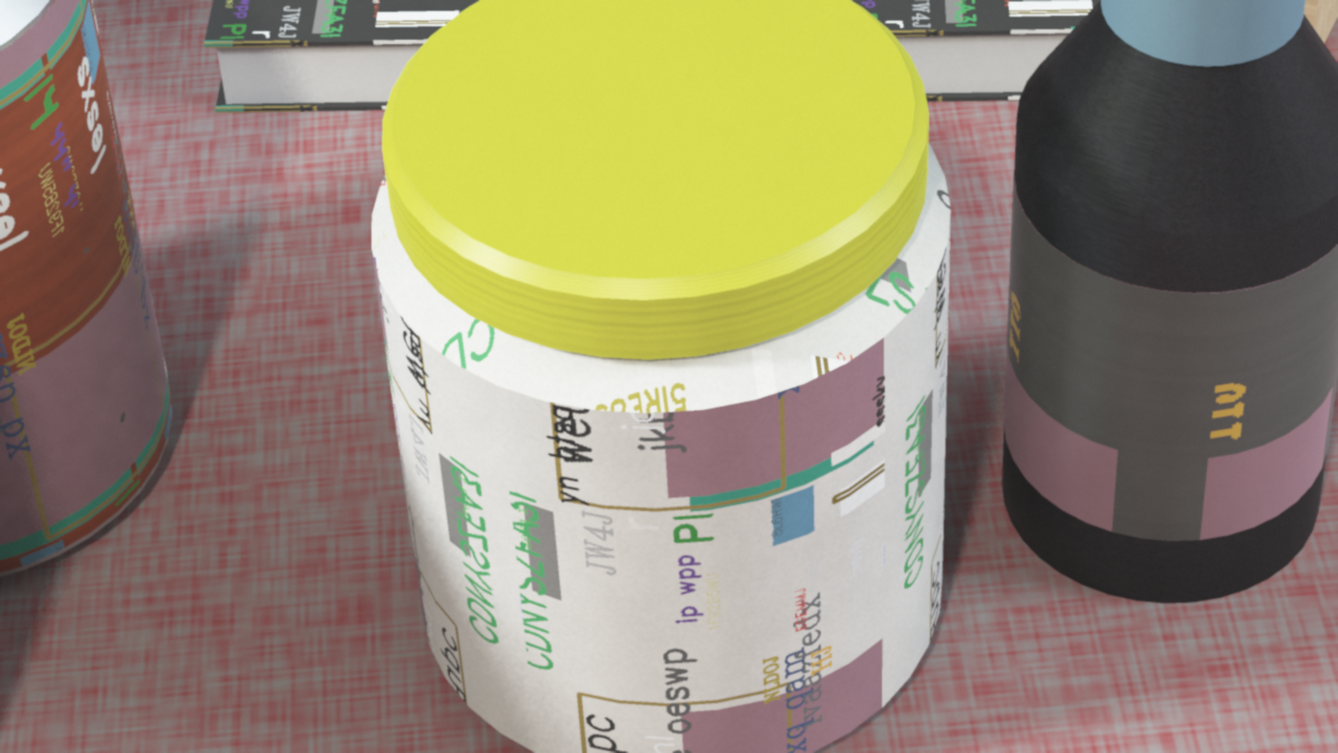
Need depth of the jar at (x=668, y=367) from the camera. Roughly 45.3 cm from the viewpoint.
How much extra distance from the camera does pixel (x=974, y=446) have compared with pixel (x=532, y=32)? Close to 8.3 cm.
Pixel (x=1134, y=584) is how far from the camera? Roughly 53.6 cm.
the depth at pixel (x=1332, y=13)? 64.2 cm from the camera.
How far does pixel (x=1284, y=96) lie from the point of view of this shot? Close to 48.2 cm.
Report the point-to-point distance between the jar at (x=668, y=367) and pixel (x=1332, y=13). I'd say 24.1 cm.
